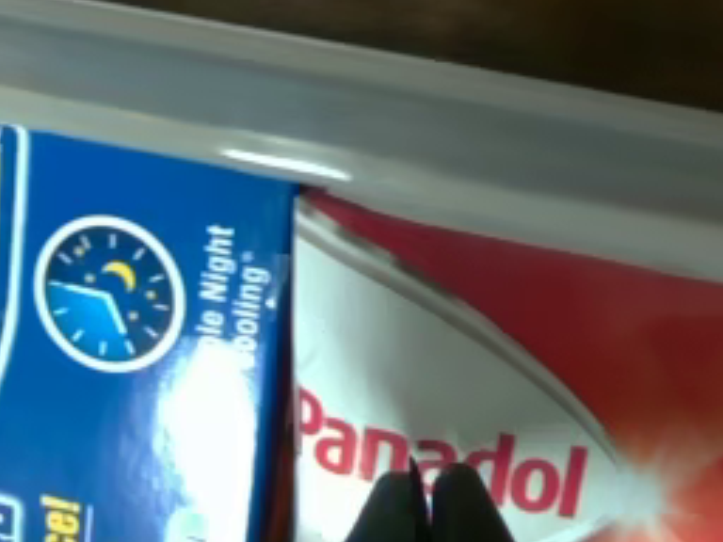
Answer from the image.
Report the depth value at the point at (x=718, y=23). Answer in a sentence.

That's 12.7 centimetres.

What depth does the camera see the point at (x=549, y=100) at? Answer in a sentence.

The depth is 13.5 centimetres.

does the point at (x=272, y=292) sit further than 5 centimetres away from the lens
Yes or no?

yes

What is the depth value of the point at (x=145, y=35)? Tell me briefly.

Somewhere near 14.5 centimetres.

What depth does the camera see the point at (x=512, y=402) at? Answer in a sentence.

That's 10.6 centimetres.

